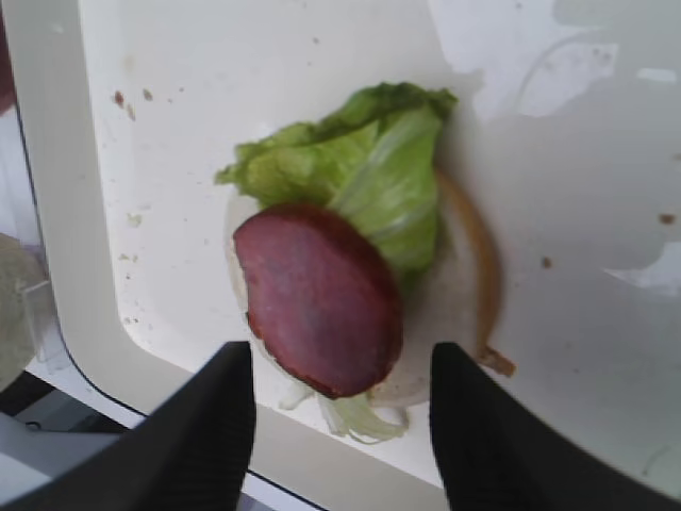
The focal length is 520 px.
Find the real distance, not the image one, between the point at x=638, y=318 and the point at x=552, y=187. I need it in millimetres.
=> 42
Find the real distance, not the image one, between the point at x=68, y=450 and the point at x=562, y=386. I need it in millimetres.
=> 352
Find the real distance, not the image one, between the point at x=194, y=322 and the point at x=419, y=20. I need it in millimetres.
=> 155
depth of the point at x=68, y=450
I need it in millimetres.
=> 370
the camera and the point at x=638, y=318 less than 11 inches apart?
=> Yep.
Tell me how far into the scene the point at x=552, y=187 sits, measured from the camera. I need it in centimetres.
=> 13.5
